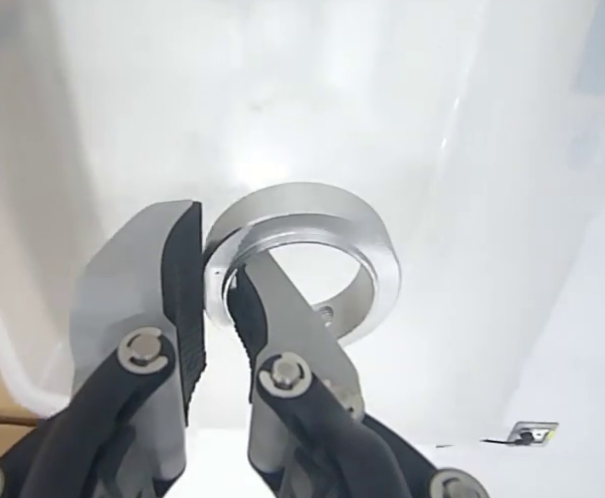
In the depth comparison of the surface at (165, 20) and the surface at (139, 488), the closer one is the surface at (139, 488).
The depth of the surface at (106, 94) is 207 mm.
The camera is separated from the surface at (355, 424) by 82 mm.
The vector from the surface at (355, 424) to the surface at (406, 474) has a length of 11 mm.
